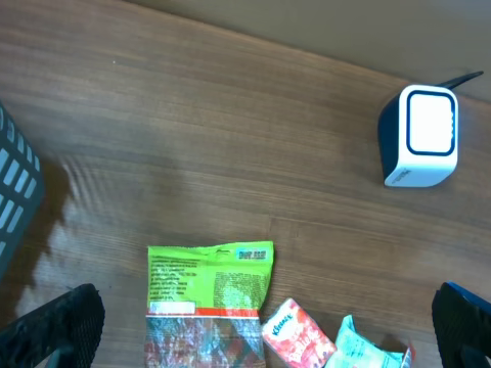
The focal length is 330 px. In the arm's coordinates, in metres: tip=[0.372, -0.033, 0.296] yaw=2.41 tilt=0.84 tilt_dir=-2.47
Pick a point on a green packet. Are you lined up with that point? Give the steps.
Green packet: at (210, 296)
Spot straight below the gripper: (219, 309)
Gap right in the picture: about -0.011 m
Gap up in the picture: about 0.012 m
Picture right, in the arm's axes = (cos(yaw), sin(yaw)) = (cos(2.41), sin(2.41)) = (-0.744, 0.668)
Picture up, in the arm's axes = (-sin(yaw), cos(yaw)) = (-0.668, -0.744)
Move = gap right * picture right + gap up * picture up = -0.011 * (-0.744, 0.668) + 0.012 * (-0.668, -0.744) = (0.000, -0.016) m
Target = tip + move = (0.372, -0.033) + (0.000, -0.016) = (0.372, -0.049) m
Distance to move = sqrt(0.000^2 + (-0.016)^2) = 0.016 m
Lined up (within 0.02 m)? 0.016 < 0.02, so yes
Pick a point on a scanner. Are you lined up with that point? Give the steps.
Scanner: at (420, 137)
Spot straight below the gripper: (219, 309)
Gap right in the picture: about 0.242 m
Gap up in the picture: about 0.211 m
Picture right, in the arm's axes = (cos(yaw), sin(yaw)) = (cos(2.41), sin(2.41)) = (-0.744, 0.668)
Picture up, in the arm's axes = (-sin(yaw), cos(yaw)) = (-0.668, -0.744)
Move = gap right * picture right + gap up * picture up = 0.242 * (-0.744, 0.668) + 0.211 * (-0.668, -0.744) = (-0.321, 0.005) m
Target = tip + move = (0.372, -0.033) + (-0.321, 0.005) = (0.051, -0.028) m
Distance to move = sqrt((-0.321)^2 + 0.005^2) = 0.321 m
Lined up (within 0.02 m)? 0.321 >= 0.02, so no
